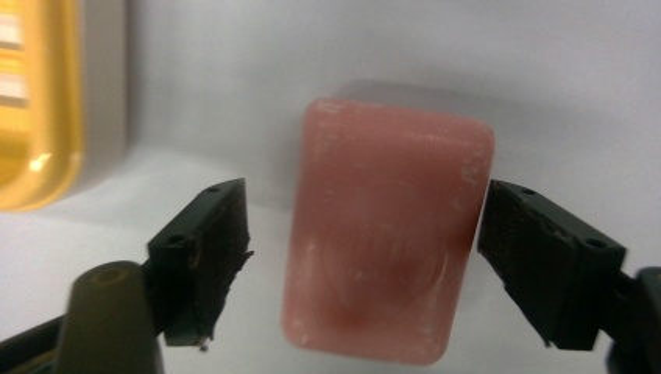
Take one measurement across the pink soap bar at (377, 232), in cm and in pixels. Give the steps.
True size ~ 5.0 cm
Endpoints: (293, 220), (469, 245)
Size in pixels = sqrt((469 - 293)**2 + (245 - 220)**2) = 178 px
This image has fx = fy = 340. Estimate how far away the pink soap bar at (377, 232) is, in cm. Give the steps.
Depth = focal length * true size / size in pixels = 340 * 5.0 / 178 = 9.6 cm
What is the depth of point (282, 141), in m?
0.12
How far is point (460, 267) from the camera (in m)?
0.10
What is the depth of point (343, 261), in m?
0.10
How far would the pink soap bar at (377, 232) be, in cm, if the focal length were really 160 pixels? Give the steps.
Depth = focal length * true size / size in pixels = 160 * 5.0 / 178 = 4.5 cm
